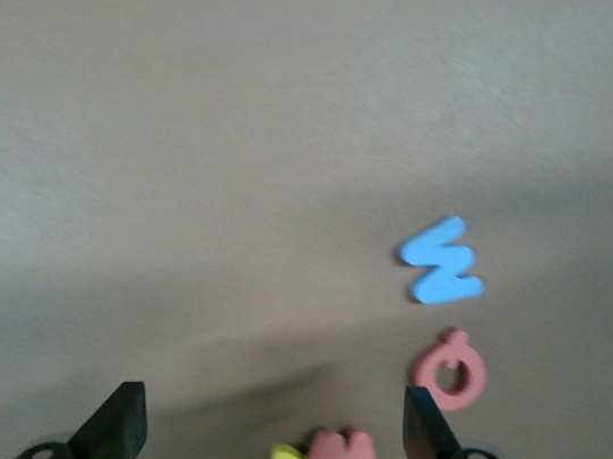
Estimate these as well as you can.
Give me the depth of the surface at (367, 58).
Options: 690 mm | 199 mm | 371 mm | 107 mm
199 mm
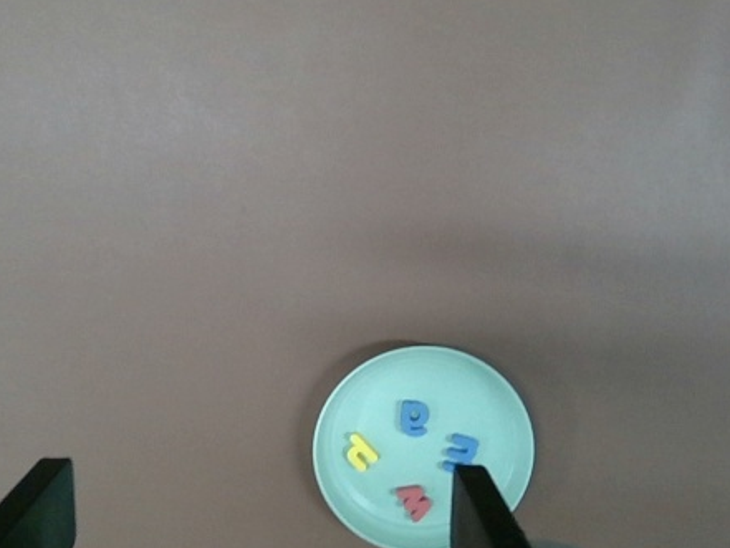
Give me the depth of the surface at (623, 244).
Options: 605 mm | 1297 mm | 886 mm
605 mm
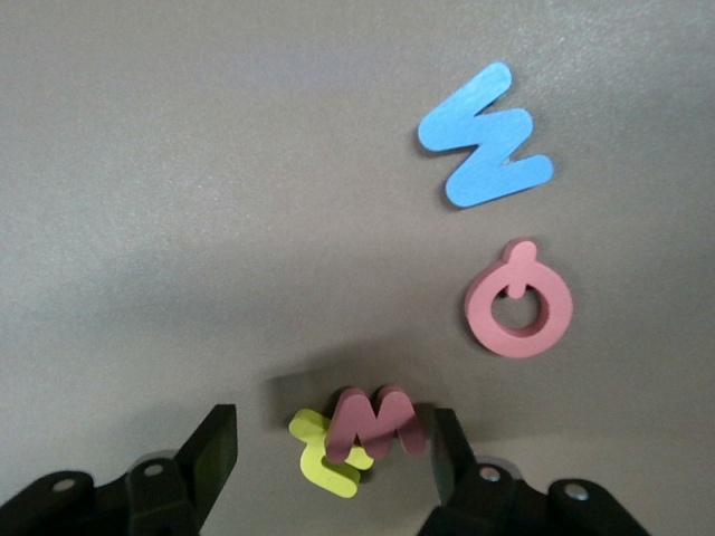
Give me the depth of the surface at (342, 440).
Options: 445 mm | 765 mm | 259 mm | 151 mm
151 mm
